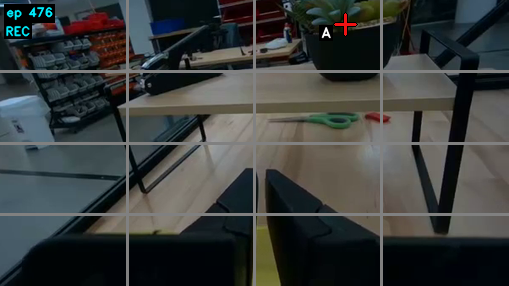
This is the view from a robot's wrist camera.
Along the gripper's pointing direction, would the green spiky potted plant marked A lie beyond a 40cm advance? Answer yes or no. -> No
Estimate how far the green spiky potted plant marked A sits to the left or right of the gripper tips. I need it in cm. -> Best guess: 9.5cm right.
